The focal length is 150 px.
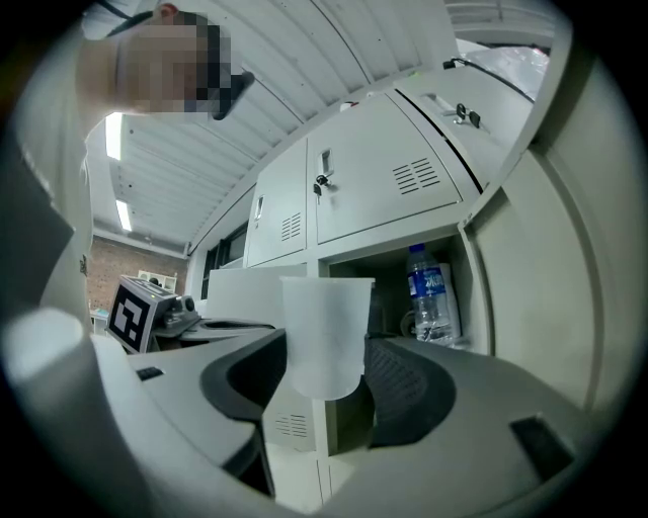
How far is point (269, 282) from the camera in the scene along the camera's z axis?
0.31 meters

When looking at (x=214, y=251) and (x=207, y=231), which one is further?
(x=214, y=251)

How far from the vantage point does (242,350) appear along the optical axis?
0.187ft

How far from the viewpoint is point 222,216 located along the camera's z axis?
7.032ft

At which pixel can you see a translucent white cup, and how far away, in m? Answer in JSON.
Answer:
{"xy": [325, 313], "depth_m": 0.078}

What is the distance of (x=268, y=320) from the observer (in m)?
0.28

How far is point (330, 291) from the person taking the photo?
79mm

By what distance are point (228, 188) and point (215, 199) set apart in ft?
1.29

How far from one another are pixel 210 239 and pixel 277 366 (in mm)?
3688

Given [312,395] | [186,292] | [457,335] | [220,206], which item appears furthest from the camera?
[186,292]

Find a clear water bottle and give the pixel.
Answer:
(430,294)

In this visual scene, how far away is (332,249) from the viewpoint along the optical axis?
28.3cm

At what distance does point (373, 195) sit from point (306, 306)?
24.4cm

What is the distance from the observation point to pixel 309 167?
391 millimetres

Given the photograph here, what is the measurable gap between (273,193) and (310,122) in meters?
1.27

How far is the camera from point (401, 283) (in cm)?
45.1

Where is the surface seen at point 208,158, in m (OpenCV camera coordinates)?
(-1.368, -1.165, 1.346)

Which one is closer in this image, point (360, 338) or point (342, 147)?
point (360, 338)

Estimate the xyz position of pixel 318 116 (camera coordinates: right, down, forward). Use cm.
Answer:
(-5.8, -130.6, 112.1)
